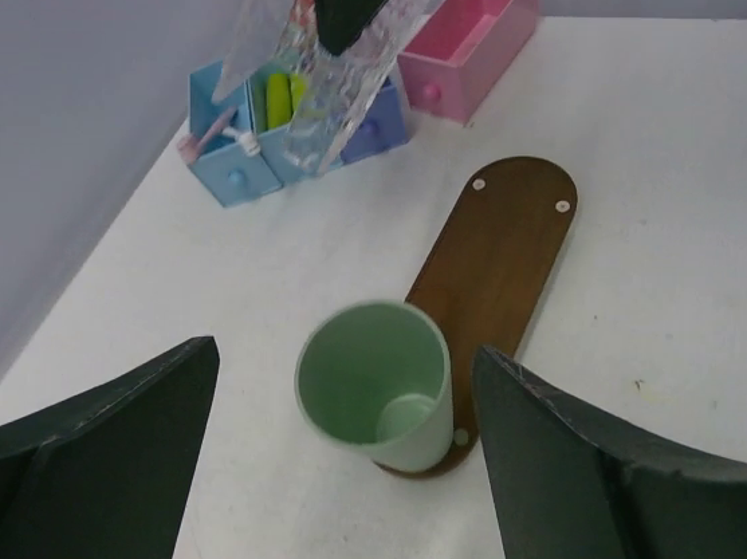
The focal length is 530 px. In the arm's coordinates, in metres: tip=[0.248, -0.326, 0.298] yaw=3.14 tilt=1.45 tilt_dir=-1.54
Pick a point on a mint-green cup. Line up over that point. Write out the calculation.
Mint-green cup: at (376, 389)
Spot straight below the gripper: (460, 518)
Error right in the image: about -0.047 m
Error up in the image: about 0.080 m
Image right, in the arm's axes = (cos(yaw), sin(yaw)) = (cos(3.14), sin(3.14)) = (-1.000, 0.002)
Image up, in the arm's axes = (-sin(yaw), cos(yaw)) = (-0.002, -1.000)
Move = error right * image right + error up * image up = -0.047 * (-1.000, 0.002) + 0.080 * (-0.002, -1.000) = (0.047, -0.080) m
New position = tip + move = (0.248, -0.326) + (0.047, -0.080) = (0.295, -0.406) m
Length of the move = sqrt(0.047^2 + (-0.080)^2) = 0.093 m
Already lined up (within 0.02 m)? 0.093 >= 0.02, so no
